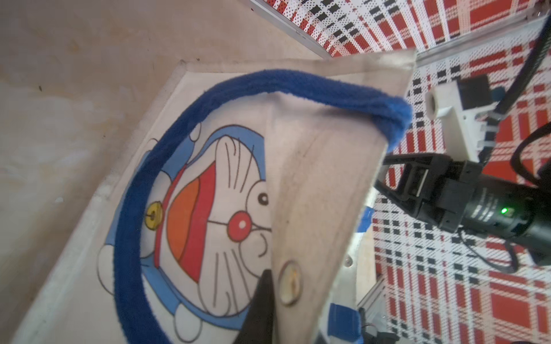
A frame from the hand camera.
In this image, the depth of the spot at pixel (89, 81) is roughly 214 millimeters.
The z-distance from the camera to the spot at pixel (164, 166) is 173 millimeters.
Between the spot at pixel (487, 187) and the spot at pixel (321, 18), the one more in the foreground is the spot at pixel (487, 187).
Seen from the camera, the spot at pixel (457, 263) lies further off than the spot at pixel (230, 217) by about 496 millimeters.
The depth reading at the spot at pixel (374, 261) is 739 millimeters.
